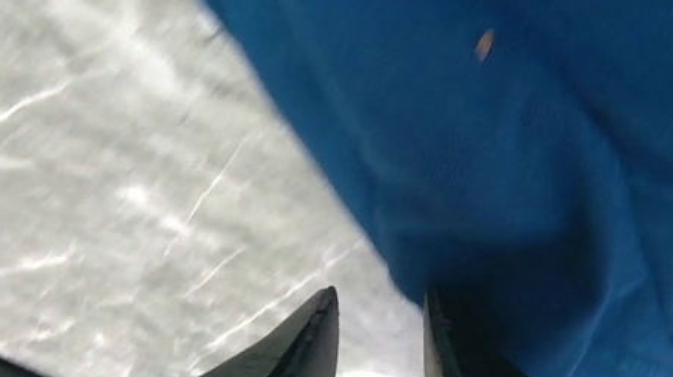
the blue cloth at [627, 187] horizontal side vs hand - right
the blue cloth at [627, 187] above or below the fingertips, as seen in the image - above
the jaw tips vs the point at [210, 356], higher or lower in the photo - higher
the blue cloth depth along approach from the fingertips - 0.021m
